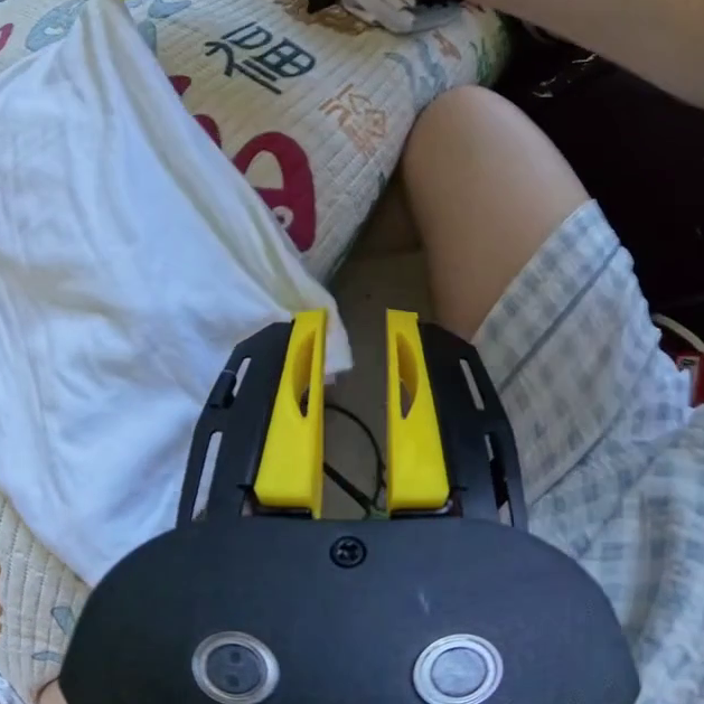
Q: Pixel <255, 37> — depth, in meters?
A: 0.188 m
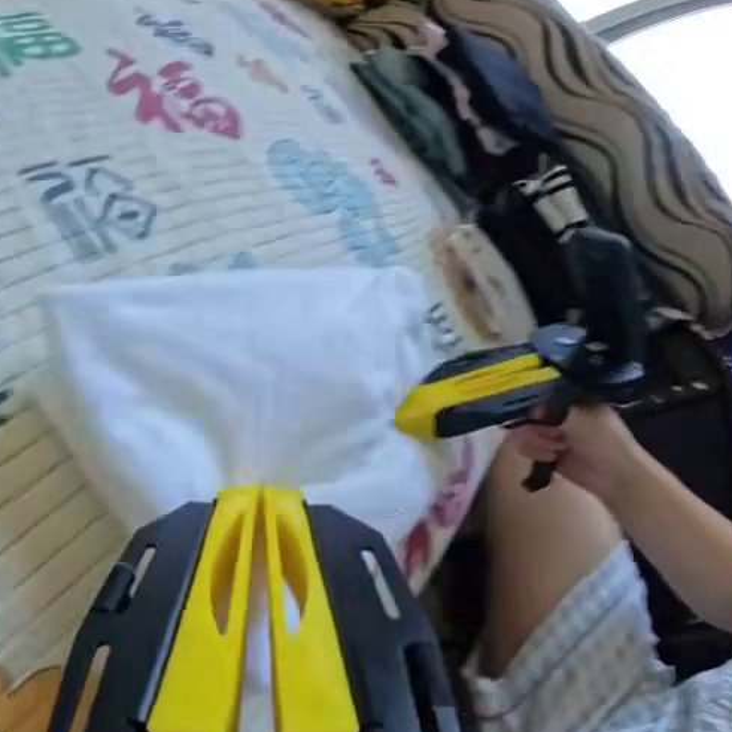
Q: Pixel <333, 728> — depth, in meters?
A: 0.049 m
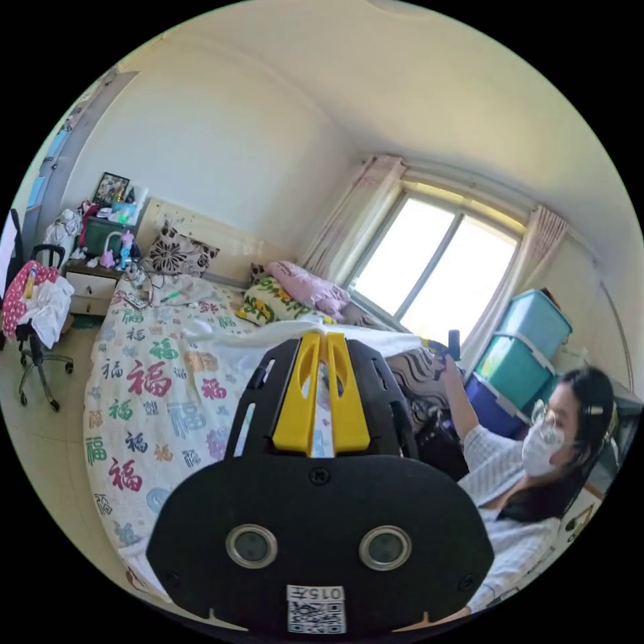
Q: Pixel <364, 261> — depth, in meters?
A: 2.188 m
